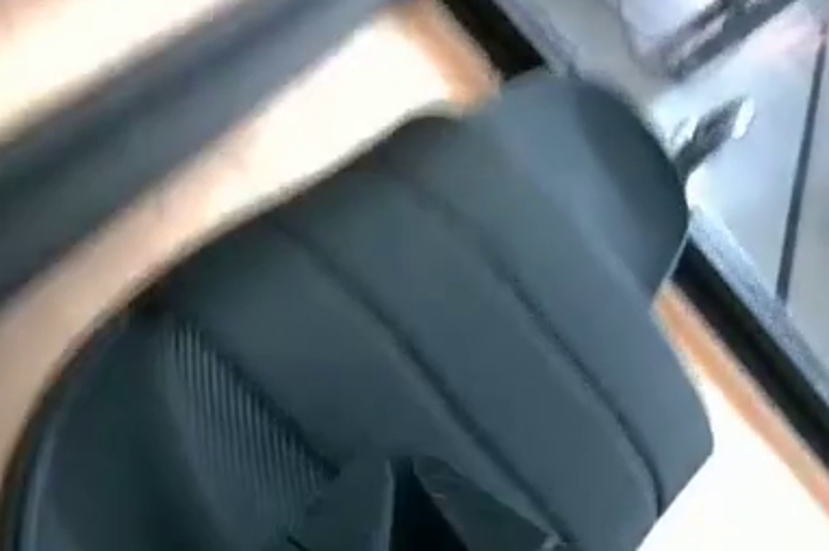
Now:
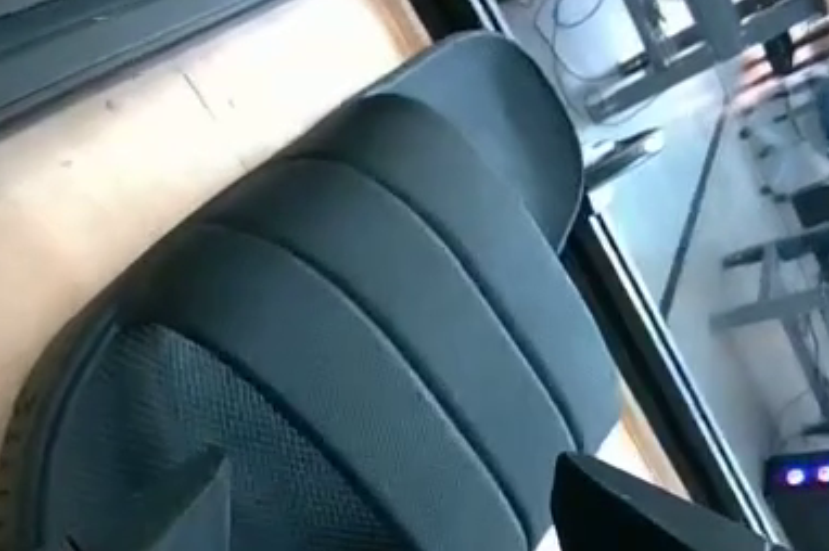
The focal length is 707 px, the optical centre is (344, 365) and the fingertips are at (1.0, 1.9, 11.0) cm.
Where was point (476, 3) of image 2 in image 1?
[536, 41]
